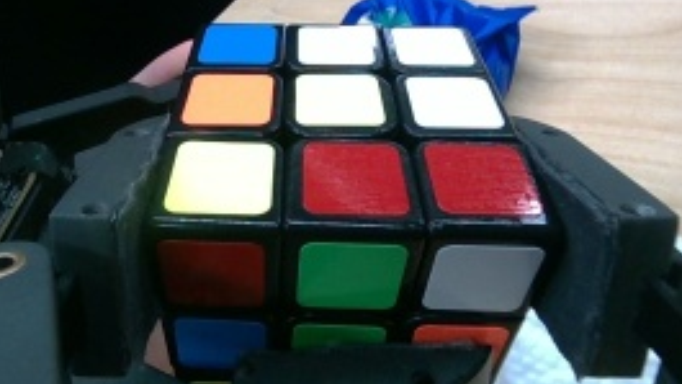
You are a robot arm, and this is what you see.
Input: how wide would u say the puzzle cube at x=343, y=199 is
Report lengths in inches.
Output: 2.0
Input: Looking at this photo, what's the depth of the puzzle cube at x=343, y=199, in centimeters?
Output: 6.8
